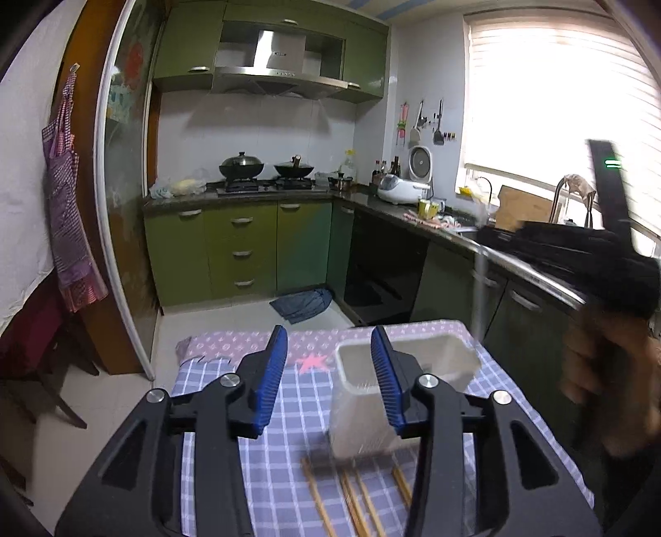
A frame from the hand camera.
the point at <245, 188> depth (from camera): 5 ft
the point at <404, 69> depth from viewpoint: 5 ft
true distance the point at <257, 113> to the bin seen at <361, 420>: 7 ft
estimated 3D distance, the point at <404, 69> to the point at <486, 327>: 7 ft
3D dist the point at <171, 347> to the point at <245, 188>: 4 ft
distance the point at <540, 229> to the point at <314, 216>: 5 ft
